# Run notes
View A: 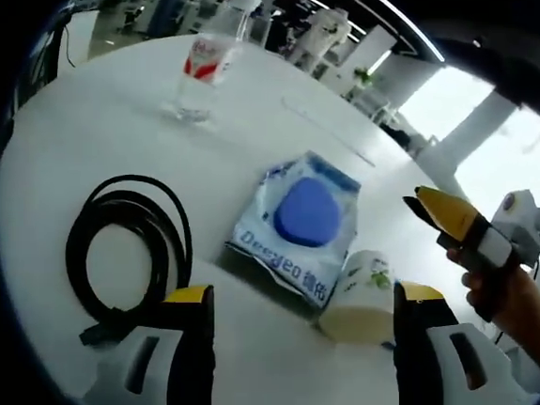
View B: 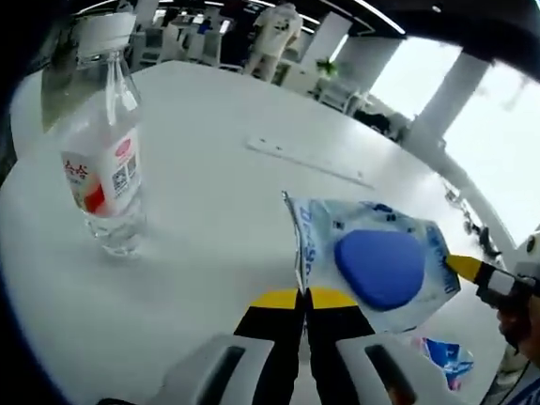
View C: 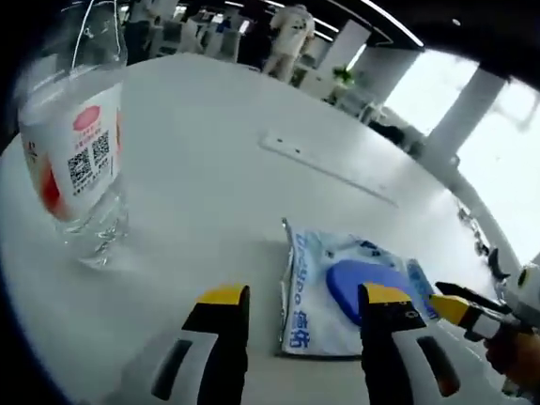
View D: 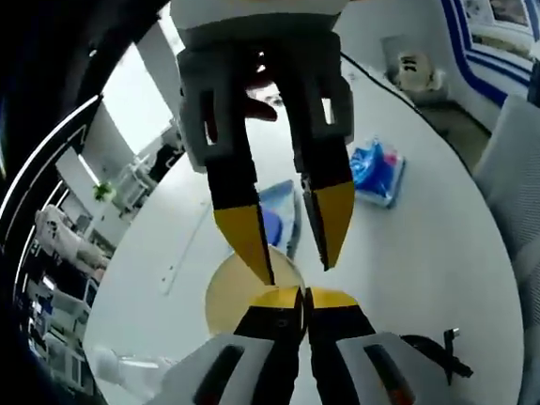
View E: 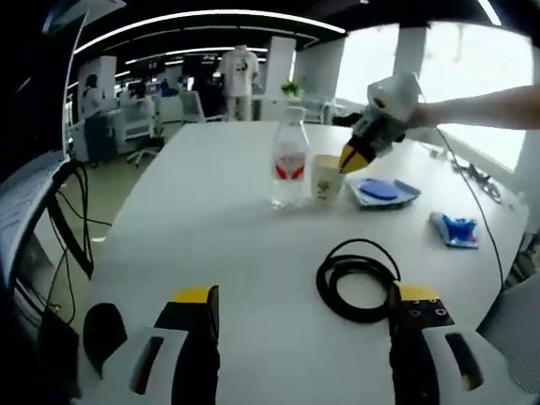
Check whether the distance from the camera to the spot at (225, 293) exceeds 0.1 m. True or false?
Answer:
true
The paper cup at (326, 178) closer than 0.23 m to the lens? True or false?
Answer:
false
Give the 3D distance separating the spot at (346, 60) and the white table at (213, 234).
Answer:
4.894 m
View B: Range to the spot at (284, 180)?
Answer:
0.301 m
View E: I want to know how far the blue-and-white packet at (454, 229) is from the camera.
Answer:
0.285 m
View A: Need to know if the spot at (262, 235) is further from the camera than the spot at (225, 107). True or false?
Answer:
false
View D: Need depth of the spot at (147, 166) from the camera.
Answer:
2.668 m
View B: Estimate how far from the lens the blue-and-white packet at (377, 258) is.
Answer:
0.143 m
